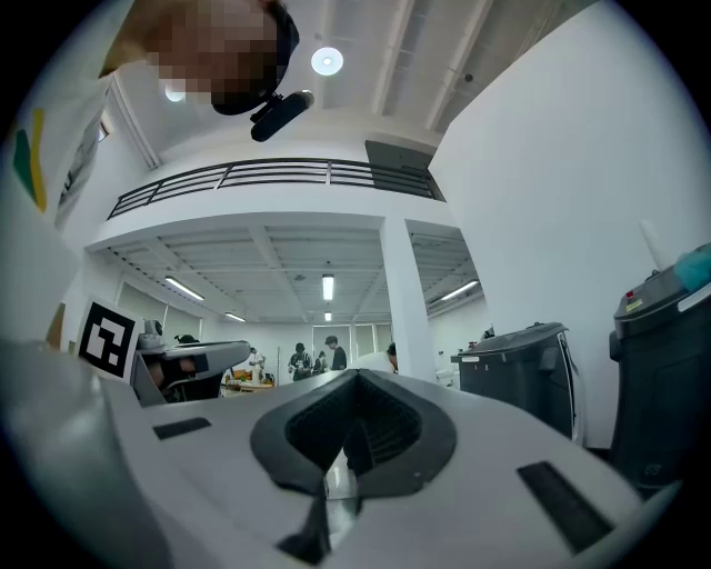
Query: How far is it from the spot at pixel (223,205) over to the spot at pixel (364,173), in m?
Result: 1.914 m
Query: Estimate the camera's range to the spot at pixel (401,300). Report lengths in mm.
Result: 1287 mm
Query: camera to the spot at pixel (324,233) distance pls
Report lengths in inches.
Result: 84.6 in
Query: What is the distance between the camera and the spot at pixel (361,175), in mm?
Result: 2199 mm
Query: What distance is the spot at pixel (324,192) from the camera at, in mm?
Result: 1635 mm
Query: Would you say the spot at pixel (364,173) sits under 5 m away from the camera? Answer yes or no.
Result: yes
